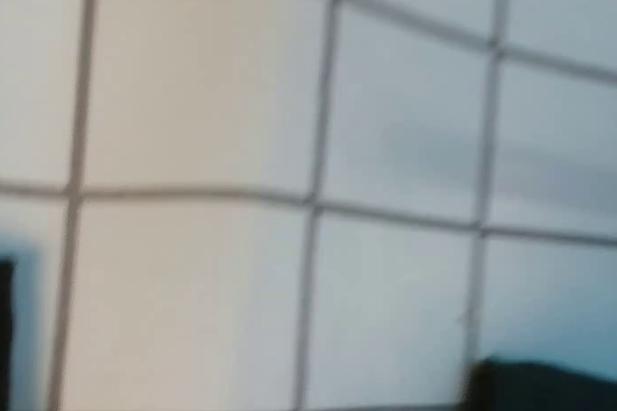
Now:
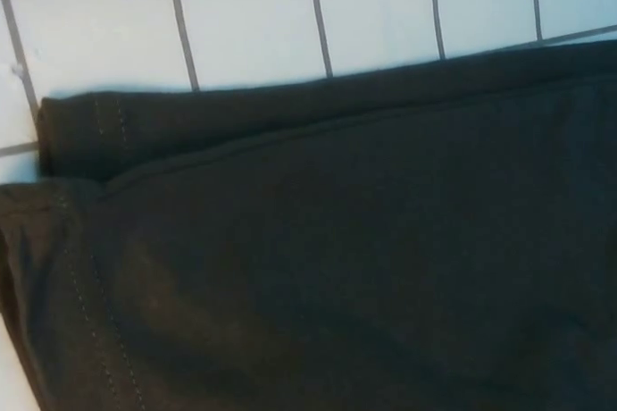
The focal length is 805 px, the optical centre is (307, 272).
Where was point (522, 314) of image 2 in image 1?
out of view
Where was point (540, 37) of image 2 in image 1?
out of view
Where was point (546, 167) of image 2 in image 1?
out of view
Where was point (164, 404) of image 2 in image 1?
out of view
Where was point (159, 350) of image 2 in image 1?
out of view
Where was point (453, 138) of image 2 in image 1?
out of view
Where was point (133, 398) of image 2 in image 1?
out of view
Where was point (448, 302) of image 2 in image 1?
out of view
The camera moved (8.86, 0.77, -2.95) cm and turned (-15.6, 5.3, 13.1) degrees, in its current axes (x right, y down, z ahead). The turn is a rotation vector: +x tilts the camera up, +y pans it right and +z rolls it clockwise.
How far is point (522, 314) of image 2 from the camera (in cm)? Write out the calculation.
In image 1: out of view, so can't triangulate
Depth by eye ≈ 28.7 cm
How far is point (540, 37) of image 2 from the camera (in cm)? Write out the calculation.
In image 1: out of view, so can't triangulate
Depth by eye ≈ 29.2 cm
